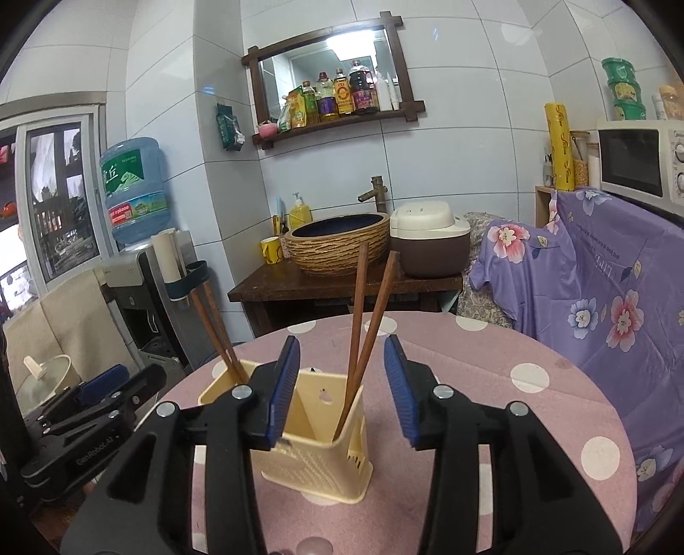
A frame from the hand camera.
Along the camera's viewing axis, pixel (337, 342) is 52.2 centimeters out.
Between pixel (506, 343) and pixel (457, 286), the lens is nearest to pixel (506, 343).
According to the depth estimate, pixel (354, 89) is 85.8 centimeters from the camera.
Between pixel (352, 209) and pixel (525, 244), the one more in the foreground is pixel (525, 244).
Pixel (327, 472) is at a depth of 17.9 centimeters.
